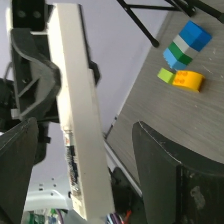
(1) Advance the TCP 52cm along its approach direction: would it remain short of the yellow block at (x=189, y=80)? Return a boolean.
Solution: false
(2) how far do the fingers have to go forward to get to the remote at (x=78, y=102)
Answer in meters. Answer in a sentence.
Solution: Ignoring sideways offset, the remote at (x=78, y=102) is ahead of the fingertips along the gripper's pointing direction by 0.014m.
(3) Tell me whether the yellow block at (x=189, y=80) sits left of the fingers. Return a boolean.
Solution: false
